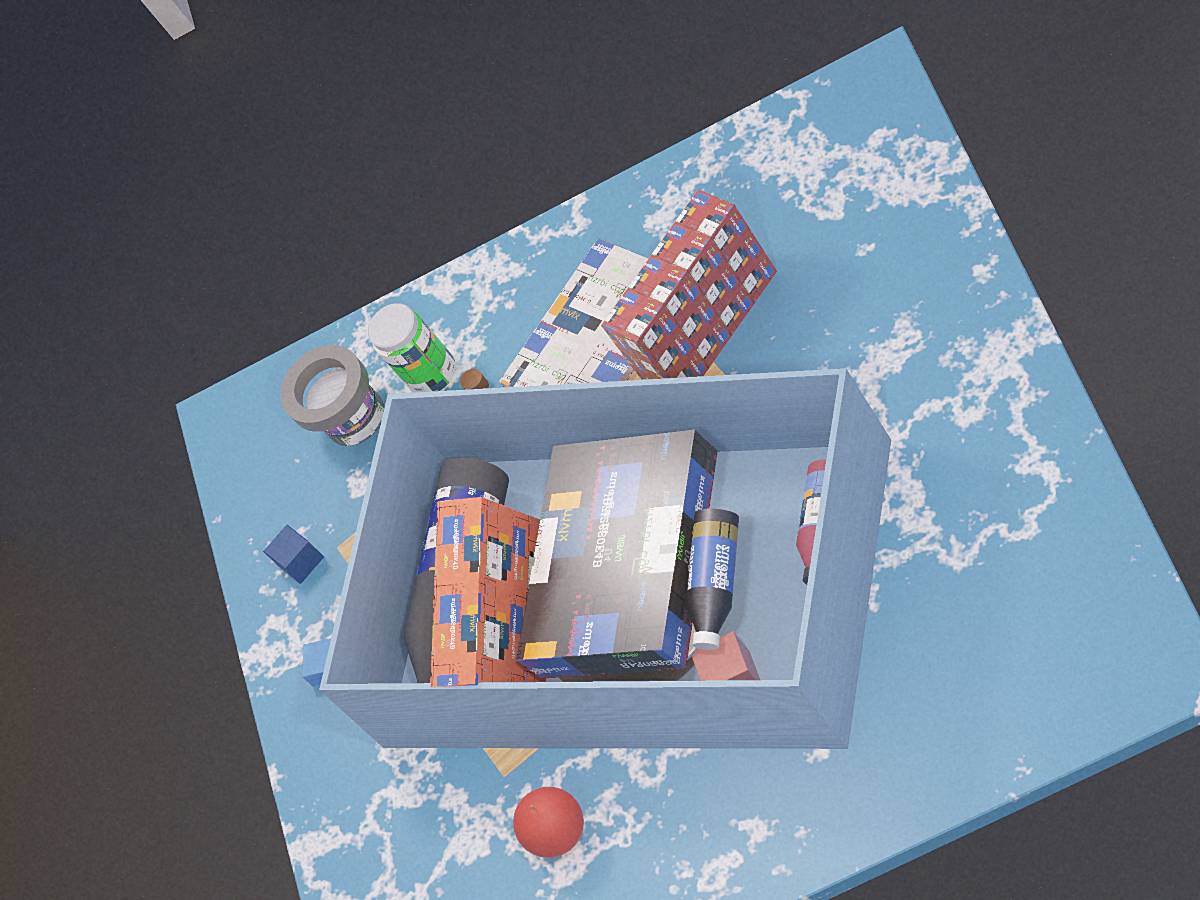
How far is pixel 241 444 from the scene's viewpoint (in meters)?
3.889

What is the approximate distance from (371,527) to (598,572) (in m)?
0.321

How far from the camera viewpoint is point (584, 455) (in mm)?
3469

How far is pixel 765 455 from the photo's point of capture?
354.6 cm

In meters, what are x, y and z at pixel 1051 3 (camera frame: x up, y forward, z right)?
(0.749, 4.904, 0.758)

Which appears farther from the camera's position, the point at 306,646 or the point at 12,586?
the point at 12,586

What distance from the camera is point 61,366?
5.394m

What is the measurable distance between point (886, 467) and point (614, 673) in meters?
0.412

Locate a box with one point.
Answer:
[480, 592]

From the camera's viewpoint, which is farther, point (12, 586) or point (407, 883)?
point (12, 586)

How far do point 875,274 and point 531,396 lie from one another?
1.506 feet

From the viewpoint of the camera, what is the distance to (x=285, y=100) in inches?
216.79

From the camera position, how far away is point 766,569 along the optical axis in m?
3.465

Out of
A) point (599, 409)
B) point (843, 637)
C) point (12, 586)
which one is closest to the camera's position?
point (843, 637)

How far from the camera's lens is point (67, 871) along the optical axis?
4.820m

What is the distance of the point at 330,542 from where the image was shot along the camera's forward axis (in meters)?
3.748

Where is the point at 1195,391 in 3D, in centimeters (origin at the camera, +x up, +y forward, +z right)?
(8.9, 443.0, 90.3)

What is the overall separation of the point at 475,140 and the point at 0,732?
1.341 m
